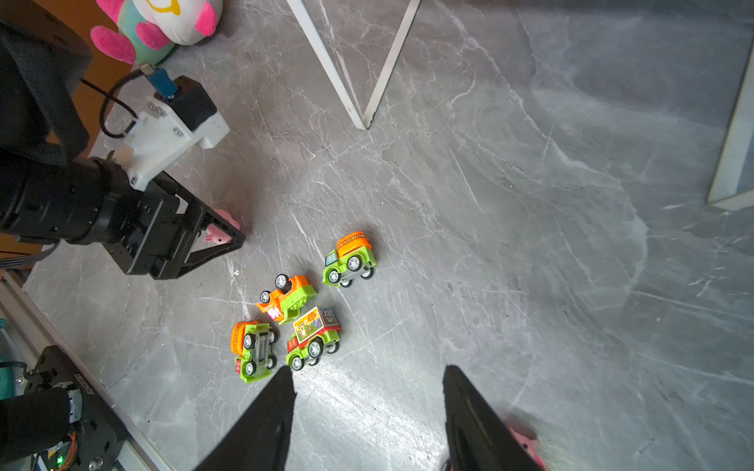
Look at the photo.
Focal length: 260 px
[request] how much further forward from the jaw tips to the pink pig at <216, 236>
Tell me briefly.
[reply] The pink pig at <216, 236>: 7.3 inches.
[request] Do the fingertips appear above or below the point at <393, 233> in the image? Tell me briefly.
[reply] In the image, the fingertips are below the point at <393, 233>.
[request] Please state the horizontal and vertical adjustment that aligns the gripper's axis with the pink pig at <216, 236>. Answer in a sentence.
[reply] To line the gripper up with the pink pig at <216, 236> in its own frame, it should move 6.5 inches left and 1.7 inches down.
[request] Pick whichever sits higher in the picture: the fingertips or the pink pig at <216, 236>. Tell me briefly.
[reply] The pink pig at <216, 236> is higher in the picture.
